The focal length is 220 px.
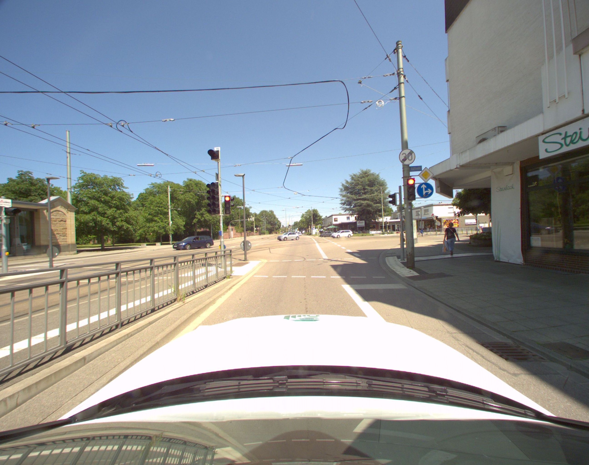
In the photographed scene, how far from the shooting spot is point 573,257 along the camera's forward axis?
577cm

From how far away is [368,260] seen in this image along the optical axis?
10.8 meters

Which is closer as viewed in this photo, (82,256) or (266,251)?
(266,251)

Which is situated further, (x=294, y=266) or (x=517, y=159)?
(x=294, y=266)

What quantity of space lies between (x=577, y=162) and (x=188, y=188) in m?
52.5

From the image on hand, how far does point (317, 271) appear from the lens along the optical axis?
8.50 meters

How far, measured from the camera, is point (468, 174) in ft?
28.0

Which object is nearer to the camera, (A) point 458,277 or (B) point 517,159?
(A) point 458,277

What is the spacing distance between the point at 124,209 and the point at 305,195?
76.6ft

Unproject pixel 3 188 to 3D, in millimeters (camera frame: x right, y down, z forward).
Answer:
(-33605, -4821, 25073)

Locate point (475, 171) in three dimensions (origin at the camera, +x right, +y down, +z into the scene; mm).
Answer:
(6627, -2184, 8232)

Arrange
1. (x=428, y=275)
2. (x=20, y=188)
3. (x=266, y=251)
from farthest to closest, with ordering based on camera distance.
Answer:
(x=20, y=188) > (x=266, y=251) > (x=428, y=275)

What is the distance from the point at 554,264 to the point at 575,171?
132 inches

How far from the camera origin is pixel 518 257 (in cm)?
712

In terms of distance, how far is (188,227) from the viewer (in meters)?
65.7

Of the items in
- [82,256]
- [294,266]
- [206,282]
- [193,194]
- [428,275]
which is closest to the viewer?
[206,282]

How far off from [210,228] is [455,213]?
180 ft

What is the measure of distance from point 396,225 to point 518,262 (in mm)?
67993

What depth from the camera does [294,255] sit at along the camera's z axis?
1442 centimetres

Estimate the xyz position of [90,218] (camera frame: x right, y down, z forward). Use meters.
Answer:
(-22.39, -1.37, 23.67)

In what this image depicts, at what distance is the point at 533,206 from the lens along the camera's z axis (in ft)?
23.0

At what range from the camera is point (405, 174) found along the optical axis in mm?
8267

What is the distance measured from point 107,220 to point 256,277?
85.8ft
